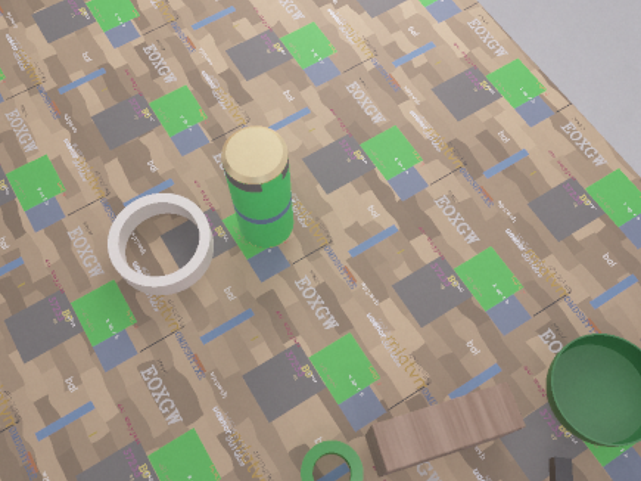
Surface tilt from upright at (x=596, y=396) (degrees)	90
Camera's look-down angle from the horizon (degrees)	66
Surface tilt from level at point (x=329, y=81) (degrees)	0
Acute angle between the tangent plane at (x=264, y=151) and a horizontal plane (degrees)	0
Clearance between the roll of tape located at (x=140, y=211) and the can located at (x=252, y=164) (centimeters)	2.7
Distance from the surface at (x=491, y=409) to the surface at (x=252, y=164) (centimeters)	26.3
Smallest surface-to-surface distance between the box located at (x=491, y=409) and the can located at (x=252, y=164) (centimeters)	19.4
